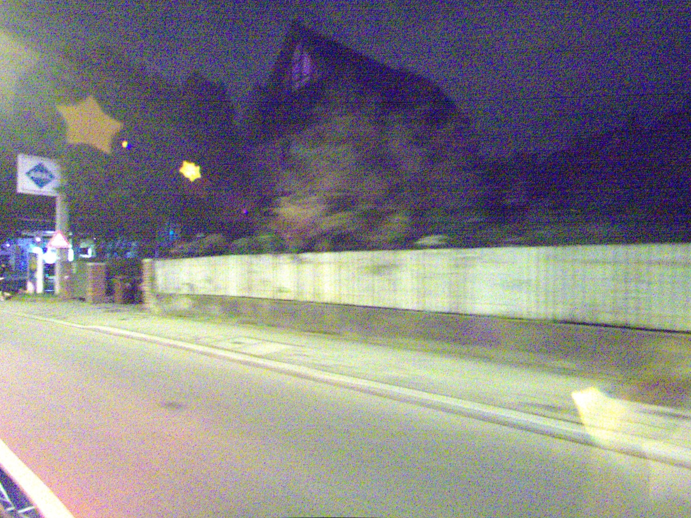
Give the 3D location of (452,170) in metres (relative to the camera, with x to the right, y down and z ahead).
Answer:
(2.02, -1.62, 8.15)

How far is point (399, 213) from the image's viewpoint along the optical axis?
319 inches

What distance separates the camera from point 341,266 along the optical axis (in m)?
7.96

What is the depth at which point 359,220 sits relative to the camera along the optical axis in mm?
7760

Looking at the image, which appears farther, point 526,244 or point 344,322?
point 344,322

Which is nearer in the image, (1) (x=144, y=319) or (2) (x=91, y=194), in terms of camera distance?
(1) (x=144, y=319)

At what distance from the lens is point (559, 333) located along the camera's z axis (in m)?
5.49

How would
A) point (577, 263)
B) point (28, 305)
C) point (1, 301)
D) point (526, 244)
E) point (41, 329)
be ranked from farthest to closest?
point (1, 301)
point (28, 305)
point (41, 329)
point (526, 244)
point (577, 263)

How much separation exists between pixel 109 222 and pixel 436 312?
2024 centimetres

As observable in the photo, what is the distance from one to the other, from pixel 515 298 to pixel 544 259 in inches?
24.6

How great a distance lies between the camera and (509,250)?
598cm

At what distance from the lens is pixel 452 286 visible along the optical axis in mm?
6522

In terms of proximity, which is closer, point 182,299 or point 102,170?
point 182,299

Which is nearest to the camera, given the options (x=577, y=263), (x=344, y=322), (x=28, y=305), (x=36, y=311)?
(x=577, y=263)

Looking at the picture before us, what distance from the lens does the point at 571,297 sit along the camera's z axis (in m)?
5.51

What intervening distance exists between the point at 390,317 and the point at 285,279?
2751 mm

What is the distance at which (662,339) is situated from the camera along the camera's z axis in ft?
15.8

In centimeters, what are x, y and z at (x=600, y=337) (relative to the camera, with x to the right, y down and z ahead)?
(301, 90, 517)

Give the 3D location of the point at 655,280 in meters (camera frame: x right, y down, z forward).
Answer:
(3.58, 0.24, 5.08)

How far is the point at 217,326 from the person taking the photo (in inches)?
374

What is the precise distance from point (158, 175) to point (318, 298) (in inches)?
545

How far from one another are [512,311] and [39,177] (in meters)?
21.6

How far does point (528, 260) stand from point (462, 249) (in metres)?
1.17
